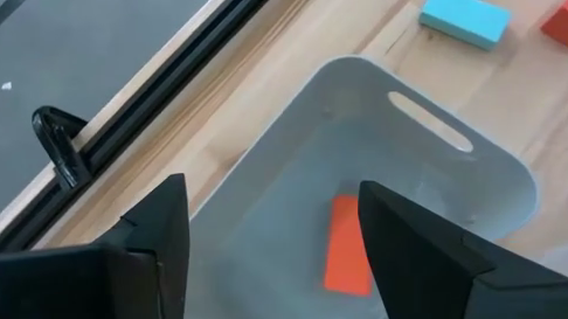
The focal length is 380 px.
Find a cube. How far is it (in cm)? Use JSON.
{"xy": [457, 14], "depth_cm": 29.3}
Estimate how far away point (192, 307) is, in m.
0.275
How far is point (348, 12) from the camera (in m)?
0.323
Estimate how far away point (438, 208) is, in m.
0.270
